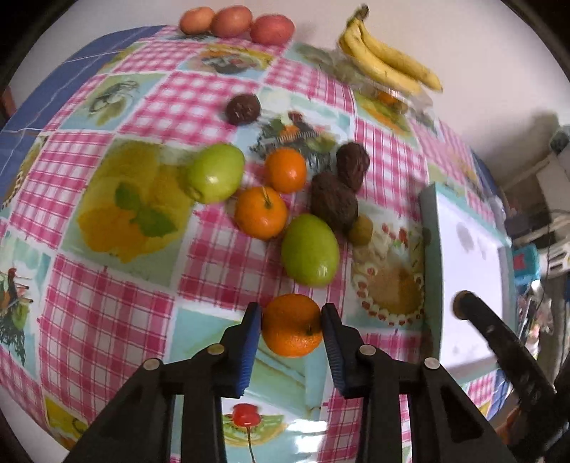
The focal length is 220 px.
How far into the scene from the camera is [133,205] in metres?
0.133

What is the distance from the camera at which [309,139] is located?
0.200 meters

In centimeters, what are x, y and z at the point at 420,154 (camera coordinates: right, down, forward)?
(19.1, -13.8, 25.2)

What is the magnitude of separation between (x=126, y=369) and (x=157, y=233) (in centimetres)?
9.9

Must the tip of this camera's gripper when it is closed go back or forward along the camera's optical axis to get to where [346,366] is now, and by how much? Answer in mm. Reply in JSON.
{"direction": "back", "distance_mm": 62}

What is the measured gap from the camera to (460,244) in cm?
23.2

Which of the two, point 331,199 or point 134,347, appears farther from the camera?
point 331,199

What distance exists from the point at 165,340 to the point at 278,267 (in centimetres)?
9.4

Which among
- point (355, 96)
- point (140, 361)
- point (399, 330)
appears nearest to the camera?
point (140, 361)

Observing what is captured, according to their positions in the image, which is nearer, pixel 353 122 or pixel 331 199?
pixel 331 199

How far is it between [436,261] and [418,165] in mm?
144

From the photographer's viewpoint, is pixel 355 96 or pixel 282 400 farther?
pixel 355 96

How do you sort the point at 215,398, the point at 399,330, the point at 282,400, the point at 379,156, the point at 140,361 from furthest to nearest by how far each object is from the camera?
the point at 379,156 → the point at 399,330 → the point at 282,400 → the point at 140,361 → the point at 215,398

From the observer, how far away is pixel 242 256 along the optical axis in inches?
5.87

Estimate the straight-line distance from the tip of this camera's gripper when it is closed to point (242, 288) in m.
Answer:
0.034

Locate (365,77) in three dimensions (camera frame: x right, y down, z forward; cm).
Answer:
(11.5, -25.6, 23.5)

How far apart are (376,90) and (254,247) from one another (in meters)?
0.314

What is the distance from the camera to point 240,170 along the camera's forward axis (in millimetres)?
139

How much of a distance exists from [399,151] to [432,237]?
0.401ft

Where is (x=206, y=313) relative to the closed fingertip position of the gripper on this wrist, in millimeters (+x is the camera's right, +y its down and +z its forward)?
(-52, 7, 0)

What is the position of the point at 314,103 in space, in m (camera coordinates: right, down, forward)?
(0.030, -0.173, 0.215)

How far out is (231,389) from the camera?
0.061 meters

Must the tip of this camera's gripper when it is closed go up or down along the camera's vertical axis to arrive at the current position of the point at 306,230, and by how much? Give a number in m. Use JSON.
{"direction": "up", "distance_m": 0.047}

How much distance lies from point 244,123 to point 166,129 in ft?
0.245

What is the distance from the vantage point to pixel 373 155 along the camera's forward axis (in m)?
0.221

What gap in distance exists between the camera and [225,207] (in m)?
0.155

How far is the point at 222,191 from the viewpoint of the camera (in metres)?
0.133
